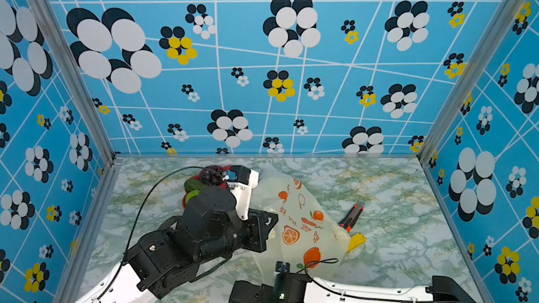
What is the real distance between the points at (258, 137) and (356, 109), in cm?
35.8
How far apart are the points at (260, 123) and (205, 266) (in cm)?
53.4
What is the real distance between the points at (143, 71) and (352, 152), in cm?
79.7
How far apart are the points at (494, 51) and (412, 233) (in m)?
0.56
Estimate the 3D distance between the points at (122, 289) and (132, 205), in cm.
70.1
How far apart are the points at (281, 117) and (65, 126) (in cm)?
68.8
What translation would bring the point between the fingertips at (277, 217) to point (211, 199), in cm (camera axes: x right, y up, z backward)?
-11.0, 4.4, 17.8
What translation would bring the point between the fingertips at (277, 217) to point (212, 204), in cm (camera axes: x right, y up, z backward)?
-10.8, 3.7, 18.6
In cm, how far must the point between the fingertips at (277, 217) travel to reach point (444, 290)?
29.9
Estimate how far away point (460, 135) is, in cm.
106.7
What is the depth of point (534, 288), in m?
0.80
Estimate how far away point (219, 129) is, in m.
1.19
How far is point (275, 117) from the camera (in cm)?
114.9
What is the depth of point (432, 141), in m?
1.19
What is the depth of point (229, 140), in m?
1.22
